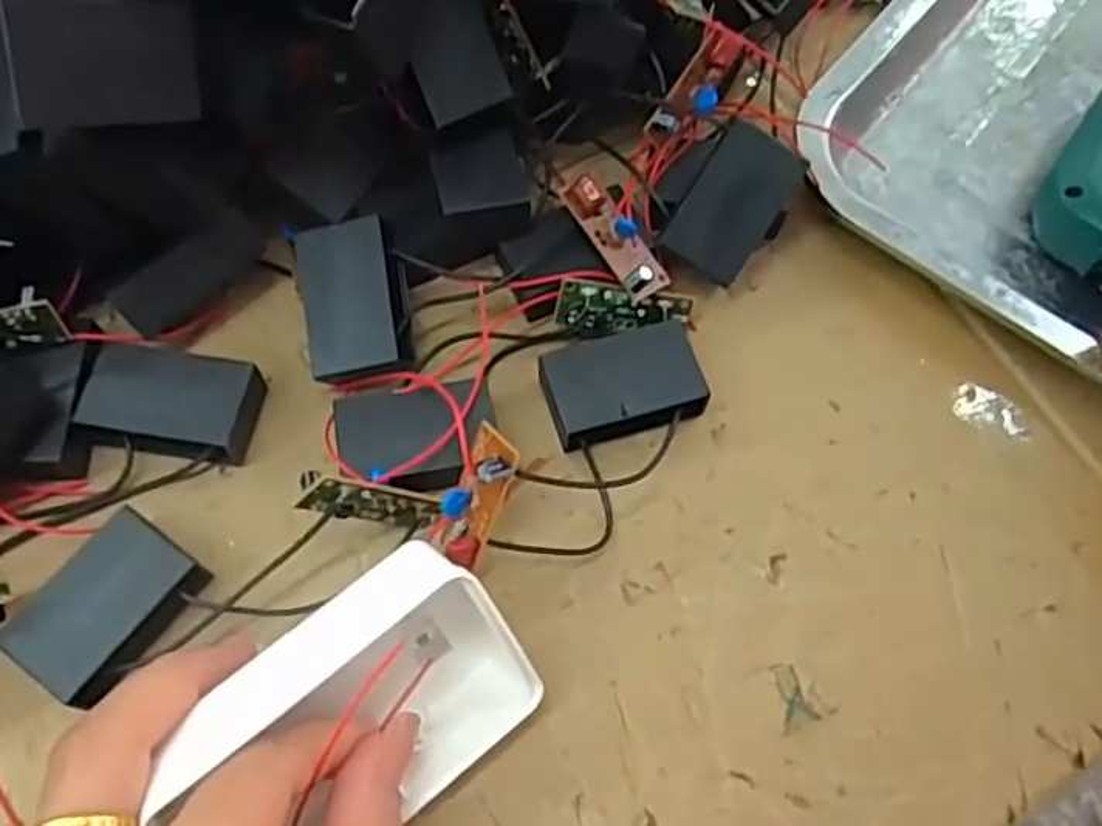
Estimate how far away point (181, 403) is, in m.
0.27
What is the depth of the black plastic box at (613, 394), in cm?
28.4
